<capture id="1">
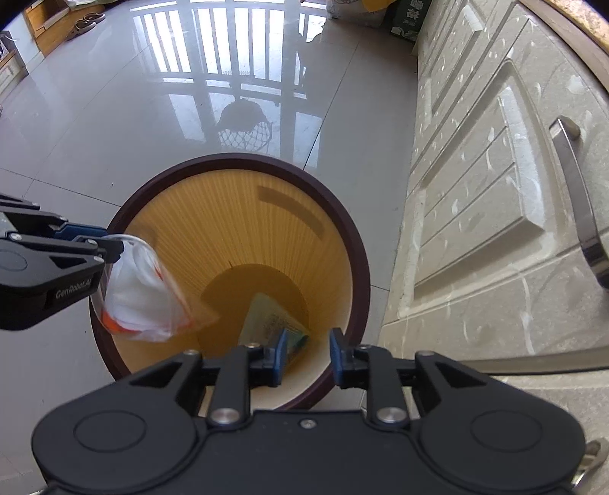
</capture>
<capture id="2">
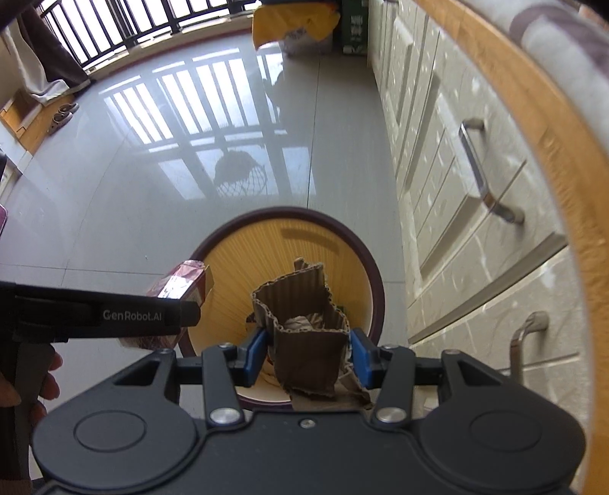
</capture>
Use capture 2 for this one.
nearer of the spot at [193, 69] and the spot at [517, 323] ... spot at [517, 323]
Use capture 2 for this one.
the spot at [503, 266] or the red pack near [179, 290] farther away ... red pack near [179, 290]
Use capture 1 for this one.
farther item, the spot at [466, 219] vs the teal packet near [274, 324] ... teal packet near [274, 324]
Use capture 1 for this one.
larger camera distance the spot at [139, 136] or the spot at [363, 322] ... spot at [139, 136]
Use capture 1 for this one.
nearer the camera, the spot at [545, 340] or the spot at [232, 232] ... spot at [545, 340]
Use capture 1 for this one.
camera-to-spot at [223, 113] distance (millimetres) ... 619
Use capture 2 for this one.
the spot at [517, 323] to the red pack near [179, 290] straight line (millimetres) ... 250
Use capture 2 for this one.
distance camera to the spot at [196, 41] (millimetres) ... 1301
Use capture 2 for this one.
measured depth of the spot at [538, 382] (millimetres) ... 116
